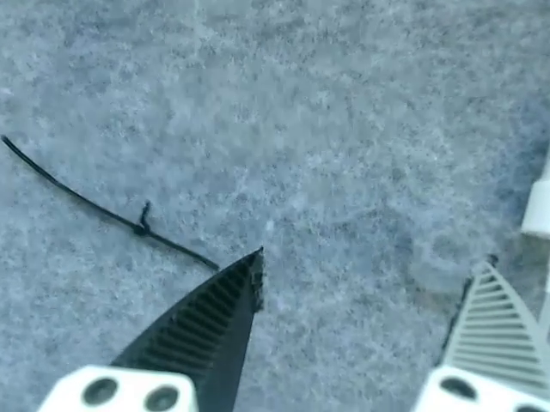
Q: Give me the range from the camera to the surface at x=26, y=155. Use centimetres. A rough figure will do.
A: 16 cm
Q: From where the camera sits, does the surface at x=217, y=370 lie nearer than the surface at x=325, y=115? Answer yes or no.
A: yes
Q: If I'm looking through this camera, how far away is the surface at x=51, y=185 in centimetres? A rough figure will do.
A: 16 cm
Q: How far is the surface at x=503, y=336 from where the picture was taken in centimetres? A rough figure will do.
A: 9 cm
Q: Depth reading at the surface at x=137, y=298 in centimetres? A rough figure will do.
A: 15 cm
